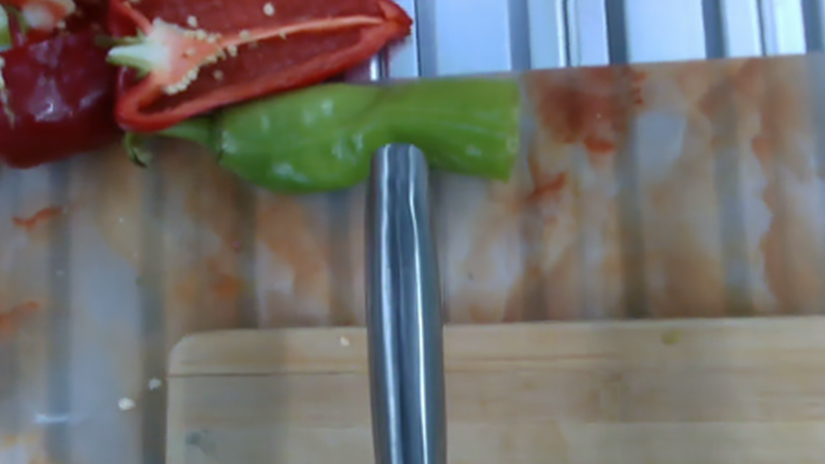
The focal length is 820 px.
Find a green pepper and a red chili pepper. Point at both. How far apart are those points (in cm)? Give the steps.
Green pepper: pixel (298, 139), depth ≈ 32.2 cm
Red chili pepper: pixel (33, 119), depth ≈ 32.2 cm
Gap across the image ≈ 10.3 cm
Depth gap = 32.2 - 32.2 = 0.0 cm
Distance = sqrt(gap across the image^2 + depth gap^2) = sqrt(10.3^2 + 0.0^2) = 10.3 cm
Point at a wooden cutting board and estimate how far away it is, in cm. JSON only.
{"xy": [780, 439], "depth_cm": 30.8}
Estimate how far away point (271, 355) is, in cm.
32.6
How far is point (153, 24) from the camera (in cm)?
31.1
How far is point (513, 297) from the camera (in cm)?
33.7
